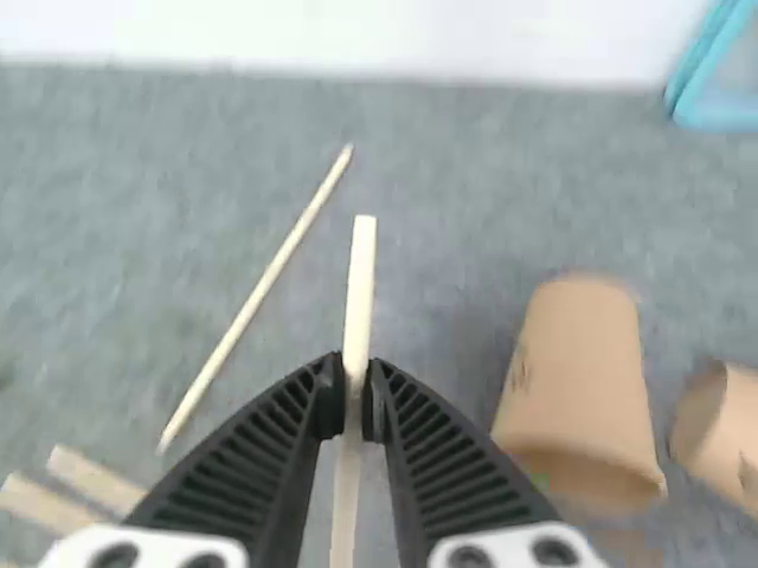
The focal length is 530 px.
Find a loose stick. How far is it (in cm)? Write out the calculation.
Position in the image: (259, 296)
Edge pixels: (158, 451), (352, 144)
Apparent size = √((352 - 158)² + (451 - 144)²) = 363 px
Real size ≈ 21.6 cm
Depth = focal length · real size / apparent size = 530 · 21.6 / 363 = 31.5 cm
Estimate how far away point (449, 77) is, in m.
0.39
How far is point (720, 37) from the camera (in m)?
0.33
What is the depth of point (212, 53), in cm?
36.1
